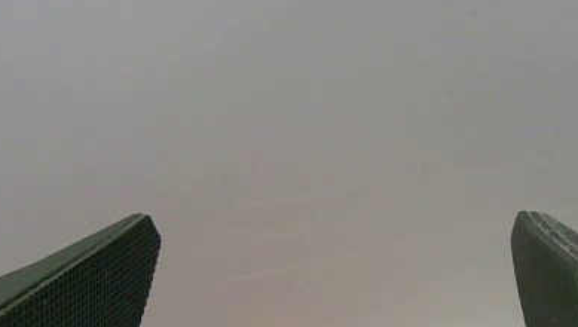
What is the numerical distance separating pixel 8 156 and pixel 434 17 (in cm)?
43.3

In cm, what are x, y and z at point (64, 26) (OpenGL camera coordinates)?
(-20.4, 12.7, -61.7)

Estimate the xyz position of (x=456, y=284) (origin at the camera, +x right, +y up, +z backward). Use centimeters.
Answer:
(18.5, -13.2, -69.0)

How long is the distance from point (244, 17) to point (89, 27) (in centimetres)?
14.2

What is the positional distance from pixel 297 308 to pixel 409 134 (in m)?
0.221

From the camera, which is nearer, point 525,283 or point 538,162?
point 525,283

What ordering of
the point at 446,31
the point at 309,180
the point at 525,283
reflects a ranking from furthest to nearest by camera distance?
1. the point at 309,180
2. the point at 446,31
3. the point at 525,283

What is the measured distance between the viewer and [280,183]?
657 millimetres

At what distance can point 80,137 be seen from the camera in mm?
645

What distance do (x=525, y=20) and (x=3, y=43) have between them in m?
0.496

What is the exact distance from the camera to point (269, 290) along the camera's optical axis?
0.689 m

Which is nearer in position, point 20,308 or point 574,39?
point 20,308

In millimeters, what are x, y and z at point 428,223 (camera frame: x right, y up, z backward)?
(149, -63, -670)

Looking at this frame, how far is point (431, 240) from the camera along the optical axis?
676 mm

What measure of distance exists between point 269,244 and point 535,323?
1.815ft

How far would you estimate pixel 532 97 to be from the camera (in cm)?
63.4

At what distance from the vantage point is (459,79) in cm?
62.8

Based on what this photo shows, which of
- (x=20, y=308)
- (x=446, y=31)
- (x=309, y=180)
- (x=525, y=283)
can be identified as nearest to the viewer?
(x=20, y=308)

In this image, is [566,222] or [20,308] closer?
[20,308]

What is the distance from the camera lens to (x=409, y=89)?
631 mm

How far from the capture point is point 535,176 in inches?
25.87

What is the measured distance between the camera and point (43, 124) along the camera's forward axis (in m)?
0.642

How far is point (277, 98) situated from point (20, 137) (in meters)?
0.248
